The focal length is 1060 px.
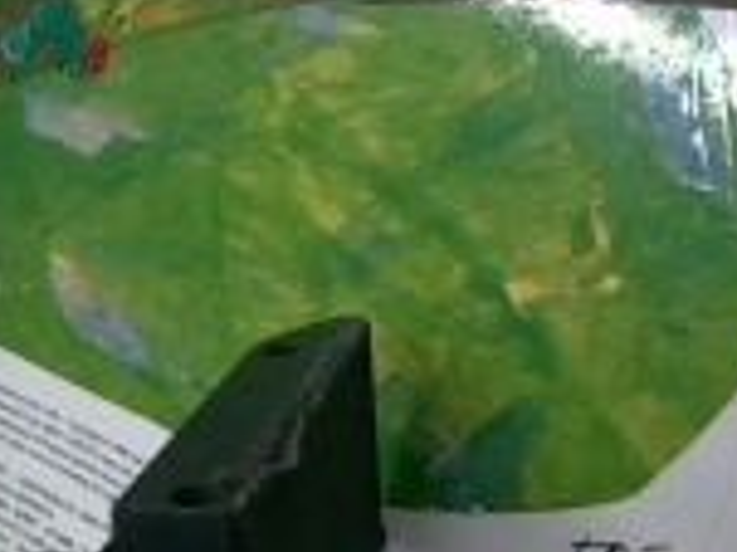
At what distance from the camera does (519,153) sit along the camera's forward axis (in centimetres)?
9.1

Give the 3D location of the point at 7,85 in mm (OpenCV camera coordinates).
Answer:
(-36, -19, 122)

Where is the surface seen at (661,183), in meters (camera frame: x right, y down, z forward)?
(0.024, -0.008, 0.084)

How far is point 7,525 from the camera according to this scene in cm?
12.0

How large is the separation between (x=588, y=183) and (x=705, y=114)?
11 millimetres

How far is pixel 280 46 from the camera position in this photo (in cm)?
10.5

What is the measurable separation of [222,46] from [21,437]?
0.153 ft

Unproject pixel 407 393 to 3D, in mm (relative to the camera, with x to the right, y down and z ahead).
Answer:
(4, 10, 94)

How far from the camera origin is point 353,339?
8.9cm

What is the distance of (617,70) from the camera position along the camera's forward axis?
0.087m

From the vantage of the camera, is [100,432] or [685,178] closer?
[685,178]

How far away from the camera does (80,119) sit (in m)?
0.116

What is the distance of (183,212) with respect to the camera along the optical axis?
0.108 meters

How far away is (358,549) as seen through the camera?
3.47 inches

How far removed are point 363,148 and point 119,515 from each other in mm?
42

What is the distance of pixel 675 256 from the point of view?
0.270ft

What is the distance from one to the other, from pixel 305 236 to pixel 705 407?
41 mm

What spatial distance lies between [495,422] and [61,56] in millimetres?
61
